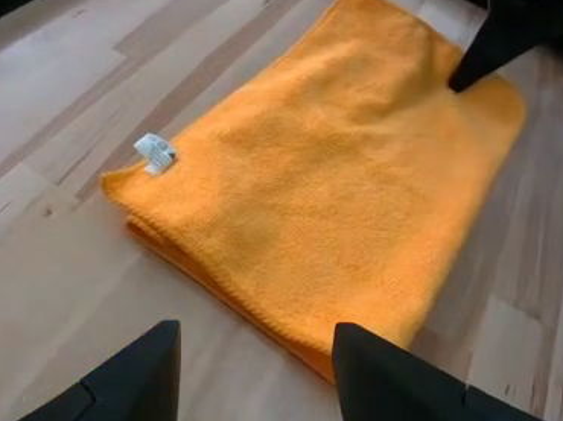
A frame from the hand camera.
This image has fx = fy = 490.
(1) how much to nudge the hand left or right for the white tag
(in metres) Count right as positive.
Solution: -0.048
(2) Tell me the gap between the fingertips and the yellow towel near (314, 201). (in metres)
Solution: 0.194
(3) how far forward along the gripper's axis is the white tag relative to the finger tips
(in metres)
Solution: 0.184
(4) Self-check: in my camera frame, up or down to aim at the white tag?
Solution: up
